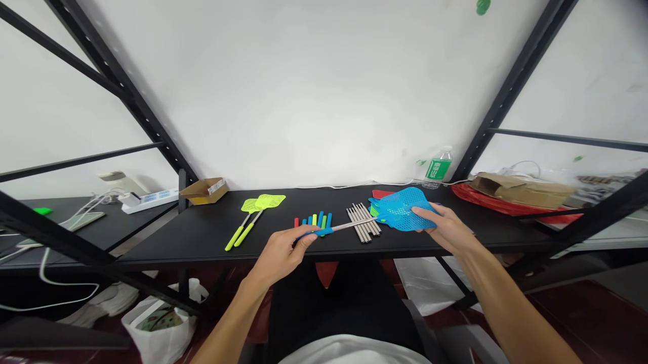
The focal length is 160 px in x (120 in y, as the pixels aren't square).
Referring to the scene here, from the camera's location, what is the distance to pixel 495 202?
1.700 feet

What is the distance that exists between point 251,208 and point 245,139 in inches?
14.47

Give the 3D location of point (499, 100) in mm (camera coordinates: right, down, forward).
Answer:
(548, -344, 512)

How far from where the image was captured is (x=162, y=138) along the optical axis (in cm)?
56.4

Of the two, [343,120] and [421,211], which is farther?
[343,120]

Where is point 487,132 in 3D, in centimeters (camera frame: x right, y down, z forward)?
(58.0, -23.9, 58.3)

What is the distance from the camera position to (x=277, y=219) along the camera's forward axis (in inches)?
20.82

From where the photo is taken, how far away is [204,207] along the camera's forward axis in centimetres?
62.7

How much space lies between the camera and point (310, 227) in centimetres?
28.4

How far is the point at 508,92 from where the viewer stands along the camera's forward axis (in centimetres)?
49.3

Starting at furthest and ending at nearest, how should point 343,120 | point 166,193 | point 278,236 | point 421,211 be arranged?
1. point 166,193
2. point 343,120
3. point 421,211
4. point 278,236

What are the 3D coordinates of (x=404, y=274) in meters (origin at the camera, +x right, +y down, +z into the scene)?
(0.465, 0.734, 0.972)

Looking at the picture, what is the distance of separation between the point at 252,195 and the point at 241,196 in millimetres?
46

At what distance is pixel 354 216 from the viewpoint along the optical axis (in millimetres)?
524

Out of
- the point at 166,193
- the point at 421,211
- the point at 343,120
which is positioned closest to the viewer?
the point at 421,211

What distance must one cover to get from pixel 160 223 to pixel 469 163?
119.4 cm

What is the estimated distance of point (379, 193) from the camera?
652 mm

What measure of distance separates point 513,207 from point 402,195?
449 millimetres

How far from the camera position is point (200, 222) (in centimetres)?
52.6

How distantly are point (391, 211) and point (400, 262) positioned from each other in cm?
103.0

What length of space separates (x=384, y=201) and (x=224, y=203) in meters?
0.619

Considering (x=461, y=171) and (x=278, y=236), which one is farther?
(x=461, y=171)

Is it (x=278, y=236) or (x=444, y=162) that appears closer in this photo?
(x=278, y=236)
